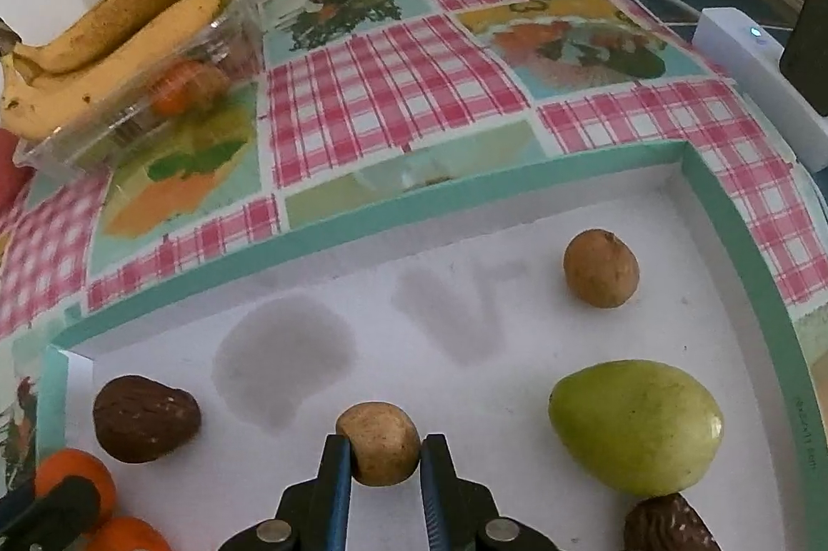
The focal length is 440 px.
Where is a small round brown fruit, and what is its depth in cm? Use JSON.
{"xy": [378, 441], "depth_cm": 11.2}
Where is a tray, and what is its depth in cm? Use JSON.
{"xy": [383, 233], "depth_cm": 15.2}
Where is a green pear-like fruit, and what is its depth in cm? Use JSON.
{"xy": [636, 427], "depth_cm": 9.5}
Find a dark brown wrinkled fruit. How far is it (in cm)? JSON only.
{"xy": [145, 427], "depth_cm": 14.1}
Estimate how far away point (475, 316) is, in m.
0.149
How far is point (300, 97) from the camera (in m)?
0.209
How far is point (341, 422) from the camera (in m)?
0.122
